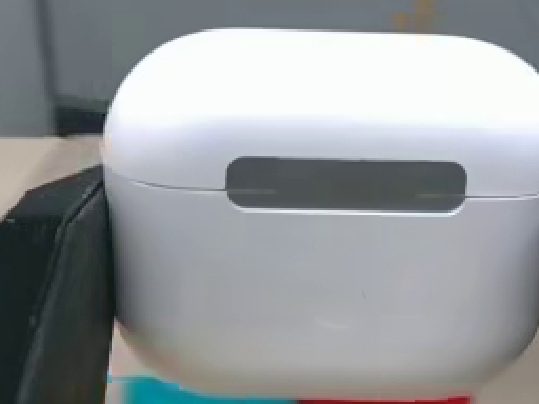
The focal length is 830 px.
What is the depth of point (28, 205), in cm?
8.8
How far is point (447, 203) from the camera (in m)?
0.09
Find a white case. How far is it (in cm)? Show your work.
Location: (337, 198)
Endpoints: (329, 397), (339, 33)
Size in the image = sqrt((339 - 329)^2 + (397 - 33)^2) = 364 px
True size ≈ 4.1 cm
Distance = focal length * true size / size in the image = 830 * 4.1 / 364 = 9.3 cm
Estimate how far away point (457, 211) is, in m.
0.09
